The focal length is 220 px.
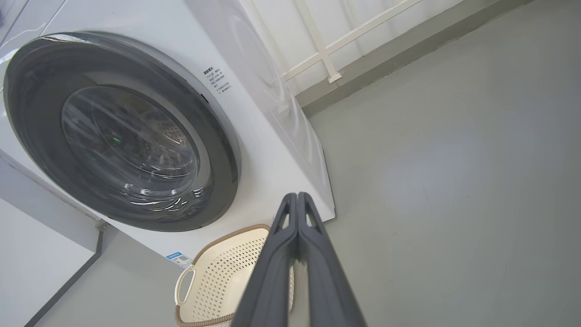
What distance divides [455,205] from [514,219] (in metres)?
0.10

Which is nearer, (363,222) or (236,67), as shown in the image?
(236,67)

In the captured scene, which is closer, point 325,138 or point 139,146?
point 139,146

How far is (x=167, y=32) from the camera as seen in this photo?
342 mm

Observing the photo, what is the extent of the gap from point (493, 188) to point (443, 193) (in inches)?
3.54

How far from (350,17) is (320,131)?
0.55m

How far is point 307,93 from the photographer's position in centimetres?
122.3

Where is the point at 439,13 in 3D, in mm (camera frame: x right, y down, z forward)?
(760, -751, 1096)

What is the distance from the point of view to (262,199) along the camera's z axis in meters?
0.56

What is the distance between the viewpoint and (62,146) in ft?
1.54

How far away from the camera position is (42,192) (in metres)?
1.36

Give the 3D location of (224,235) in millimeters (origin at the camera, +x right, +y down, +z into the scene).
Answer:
(-187, 214, 649)

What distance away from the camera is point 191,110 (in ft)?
1.22

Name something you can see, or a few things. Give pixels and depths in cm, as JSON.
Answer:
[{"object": "basket", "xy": [214, 281], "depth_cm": 62.6}]

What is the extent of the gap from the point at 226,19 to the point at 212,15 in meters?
0.07

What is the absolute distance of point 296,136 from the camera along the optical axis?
0.57 m

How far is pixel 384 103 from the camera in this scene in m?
0.92

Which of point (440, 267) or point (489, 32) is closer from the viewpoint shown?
point (440, 267)
